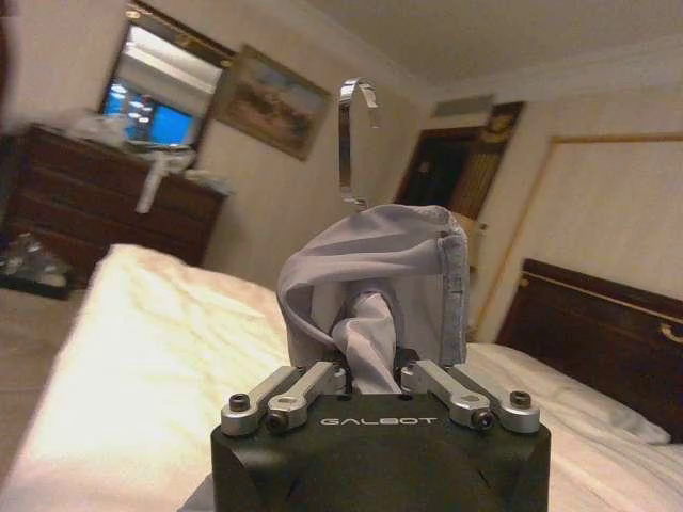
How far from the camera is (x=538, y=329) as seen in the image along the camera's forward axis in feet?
7.631

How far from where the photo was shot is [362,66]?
3.664 meters

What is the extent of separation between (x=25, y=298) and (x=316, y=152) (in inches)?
92.55

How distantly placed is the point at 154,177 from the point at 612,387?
110.25 inches

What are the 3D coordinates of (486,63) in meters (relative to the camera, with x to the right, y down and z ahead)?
(1.086, -1.501, 3.165)

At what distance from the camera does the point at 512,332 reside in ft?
8.050

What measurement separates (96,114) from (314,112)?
1644 mm

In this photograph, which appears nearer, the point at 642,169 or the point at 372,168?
the point at 642,169

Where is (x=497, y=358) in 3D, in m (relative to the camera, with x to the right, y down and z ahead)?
(0.744, 0.469, 2.009)

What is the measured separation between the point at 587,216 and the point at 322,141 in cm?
218.3

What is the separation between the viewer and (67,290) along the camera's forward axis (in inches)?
97.24

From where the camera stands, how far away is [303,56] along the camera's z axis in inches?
134.87

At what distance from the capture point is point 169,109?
3056mm

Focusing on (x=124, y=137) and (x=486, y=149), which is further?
(x=486, y=149)

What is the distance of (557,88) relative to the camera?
9.118 feet

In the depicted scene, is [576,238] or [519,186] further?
[519,186]

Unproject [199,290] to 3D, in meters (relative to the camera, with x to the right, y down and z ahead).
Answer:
(-0.449, 0.092, 1.312)

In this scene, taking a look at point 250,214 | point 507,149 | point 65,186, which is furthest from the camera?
point 250,214

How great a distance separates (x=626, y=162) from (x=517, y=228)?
2.302ft

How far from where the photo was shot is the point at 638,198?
213.2 cm

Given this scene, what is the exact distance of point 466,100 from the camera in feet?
11.682

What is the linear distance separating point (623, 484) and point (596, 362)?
1.266m

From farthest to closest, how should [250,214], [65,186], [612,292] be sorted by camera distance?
1. [250,214]
2. [65,186]
3. [612,292]
